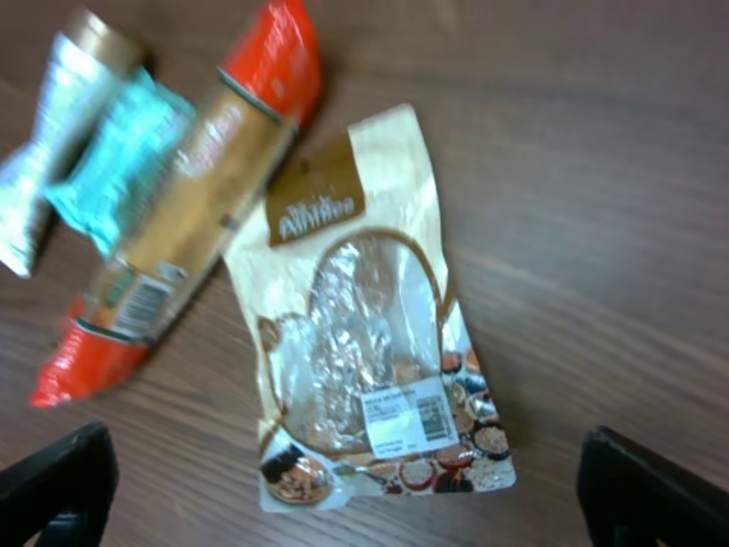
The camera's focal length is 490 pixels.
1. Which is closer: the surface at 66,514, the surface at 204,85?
surface at 66,514
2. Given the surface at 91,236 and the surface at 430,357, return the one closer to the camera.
surface at 430,357
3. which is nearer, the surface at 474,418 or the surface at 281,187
surface at 474,418
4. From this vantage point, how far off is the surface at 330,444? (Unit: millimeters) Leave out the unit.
296
